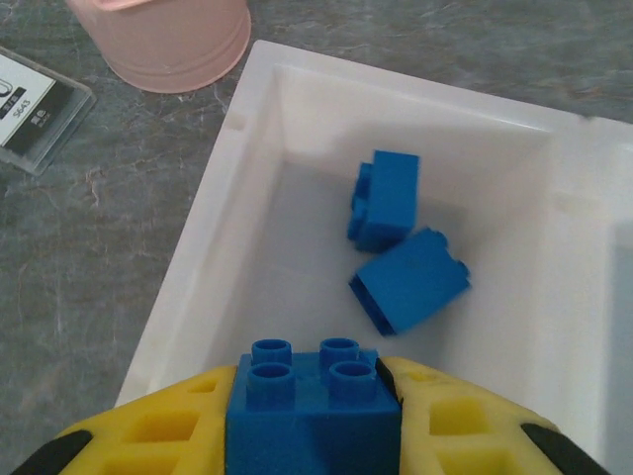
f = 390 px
How far is the blue lego at (x=309, y=396) from where the picture was taken? Measure in inches. Digits only.
2.9

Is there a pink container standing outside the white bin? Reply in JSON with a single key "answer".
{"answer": "yes"}

How far from the camera would you say point (x=377, y=93) is? Measure in inches. Digits only.
5.4

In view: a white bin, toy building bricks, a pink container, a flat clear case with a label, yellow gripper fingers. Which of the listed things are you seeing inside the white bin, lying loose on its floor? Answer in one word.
Bricks

how far is the blue lego at (x=309, y=396) from point (x=539, y=338) in real life
Measure in inches. Digits only.
3.1

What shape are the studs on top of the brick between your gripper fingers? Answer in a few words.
Round, hollow cylinders

